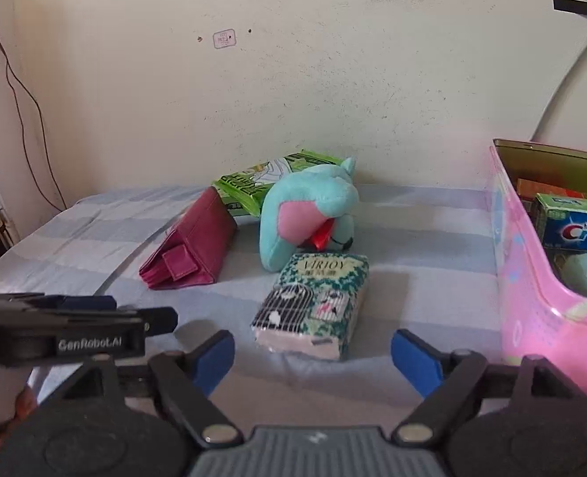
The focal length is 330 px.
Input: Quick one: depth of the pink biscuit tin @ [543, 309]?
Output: 9.7cm.
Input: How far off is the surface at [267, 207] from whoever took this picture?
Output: Roughly 24.8cm from the viewpoint.
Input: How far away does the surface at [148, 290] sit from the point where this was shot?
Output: Roughly 24.7cm.
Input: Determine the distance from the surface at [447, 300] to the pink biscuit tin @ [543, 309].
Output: roughly 9.2cm
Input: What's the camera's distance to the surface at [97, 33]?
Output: Around 42.5cm.
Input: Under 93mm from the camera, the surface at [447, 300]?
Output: no
